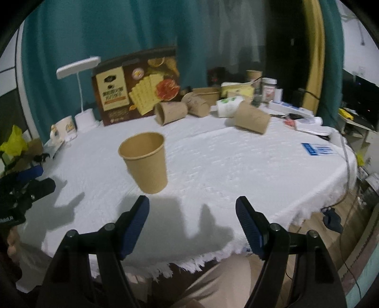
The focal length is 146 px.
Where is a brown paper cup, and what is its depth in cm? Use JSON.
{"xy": [146, 161], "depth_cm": 18.4}
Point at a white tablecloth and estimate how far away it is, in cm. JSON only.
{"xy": [225, 165], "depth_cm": 27.0}
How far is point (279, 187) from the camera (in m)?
0.213
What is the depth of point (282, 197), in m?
0.195
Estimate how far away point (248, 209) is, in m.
0.093
